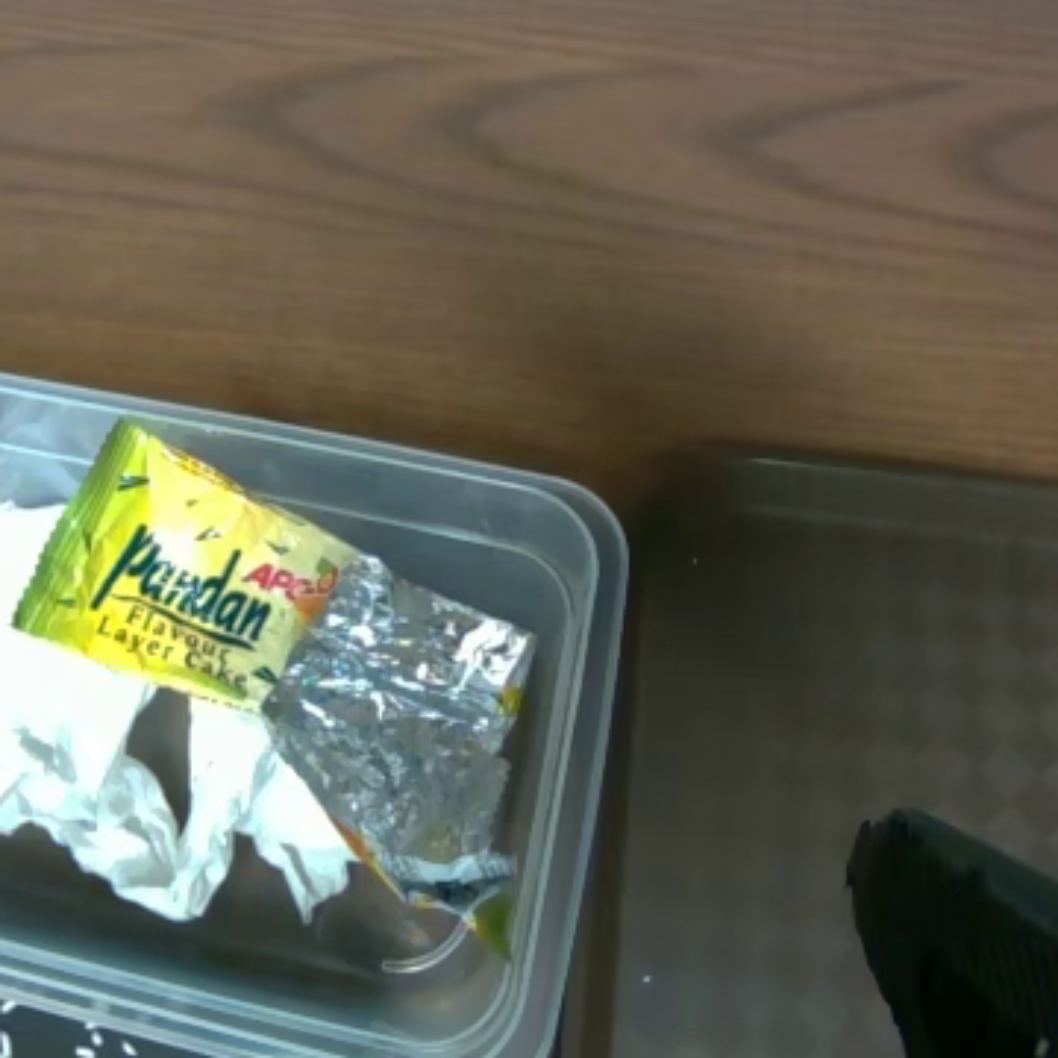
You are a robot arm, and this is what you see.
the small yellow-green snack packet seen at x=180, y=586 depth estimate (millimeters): 241
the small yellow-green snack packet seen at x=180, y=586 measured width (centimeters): 6.4
